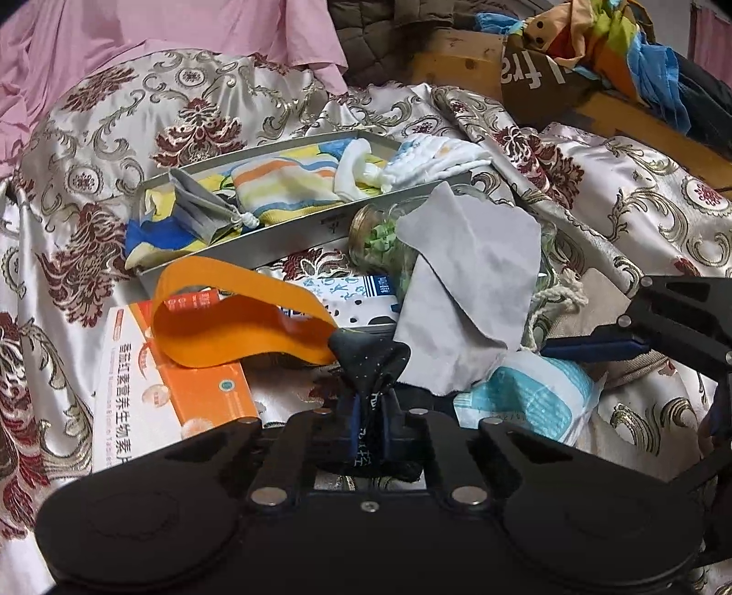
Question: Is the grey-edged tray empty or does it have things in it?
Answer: It has things in it.

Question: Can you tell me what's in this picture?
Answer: A black gripper holds a piece of dark fabric above a patterned cover, with a grey-edged tray of colourful cloths, an orange strip, a grey cloth, a glass jar and some packages around it.

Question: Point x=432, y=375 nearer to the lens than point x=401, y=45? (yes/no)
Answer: Yes

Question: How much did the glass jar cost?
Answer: I can't tell from the photo.

